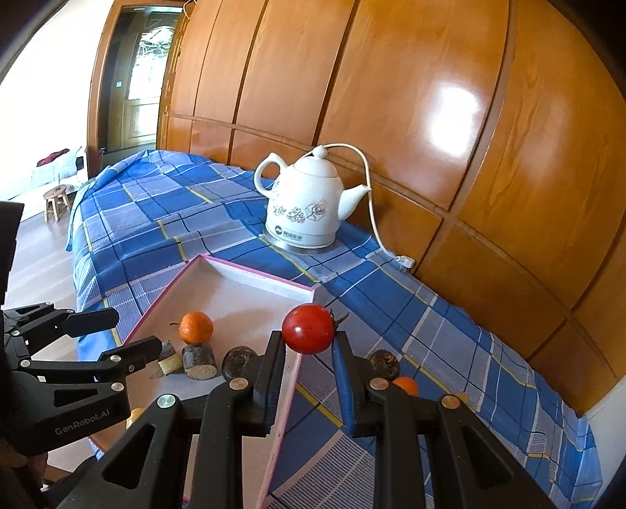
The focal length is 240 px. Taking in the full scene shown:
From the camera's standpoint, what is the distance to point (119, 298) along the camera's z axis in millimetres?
265

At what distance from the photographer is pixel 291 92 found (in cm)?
54.4

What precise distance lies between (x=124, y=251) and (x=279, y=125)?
544 mm

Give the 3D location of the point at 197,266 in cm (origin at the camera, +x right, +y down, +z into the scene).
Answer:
(-16.9, -1.1, 34.3)

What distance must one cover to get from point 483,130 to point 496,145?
0.038m

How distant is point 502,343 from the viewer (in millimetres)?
393

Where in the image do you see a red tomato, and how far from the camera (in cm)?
(308, 329), 10.8 cm

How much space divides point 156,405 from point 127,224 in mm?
508

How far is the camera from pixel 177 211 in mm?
488

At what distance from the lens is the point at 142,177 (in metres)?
0.606

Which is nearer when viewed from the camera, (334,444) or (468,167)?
(334,444)

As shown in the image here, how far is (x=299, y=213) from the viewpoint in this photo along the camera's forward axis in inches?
16.33

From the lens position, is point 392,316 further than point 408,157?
No

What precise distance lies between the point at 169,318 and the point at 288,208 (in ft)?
0.880

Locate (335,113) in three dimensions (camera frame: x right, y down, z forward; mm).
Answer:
(67, -396, 500)

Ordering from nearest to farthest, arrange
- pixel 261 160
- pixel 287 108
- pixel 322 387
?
pixel 322 387 → pixel 287 108 → pixel 261 160

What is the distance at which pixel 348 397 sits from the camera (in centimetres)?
7.4

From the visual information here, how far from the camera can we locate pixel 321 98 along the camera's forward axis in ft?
1.647
